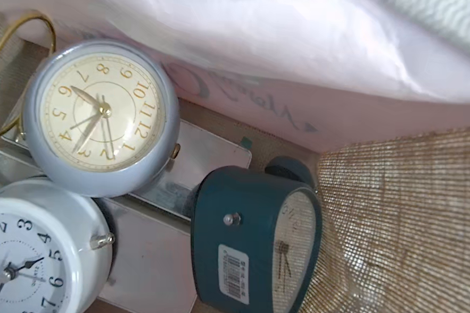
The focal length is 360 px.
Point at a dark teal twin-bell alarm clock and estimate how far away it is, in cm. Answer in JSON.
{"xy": [255, 230], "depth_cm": 19.8}
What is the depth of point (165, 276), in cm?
25.7
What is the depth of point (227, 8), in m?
0.100
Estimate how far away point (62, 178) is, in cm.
19.6
